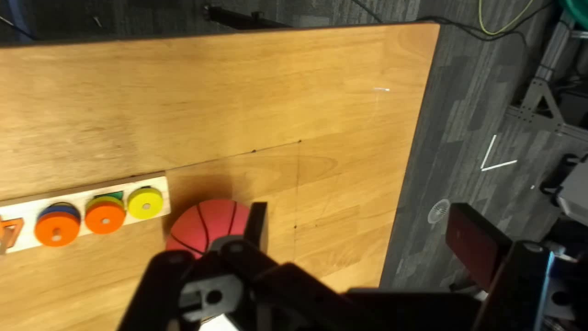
Q1. For this image, determine the depth of the ball near (208, 225). I need it in cm.
A1. 36.4 centimetres

Q2. Give me the direct distance from the spot at pixel (569, 179) to the ball near (208, 225). I need it in cm.
A2. 388.6 centimetres

Q3. closer to camera: the spot at pixel (77, 36) or the spot at pixel (290, 118)?
A3. The spot at pixel (290, 118)

Q4. From the camera's point of view, is the spot at pixel (99, 270) or the spot at pixel (565, 103) farther away?
A4. The spot at pixel (565, 103)

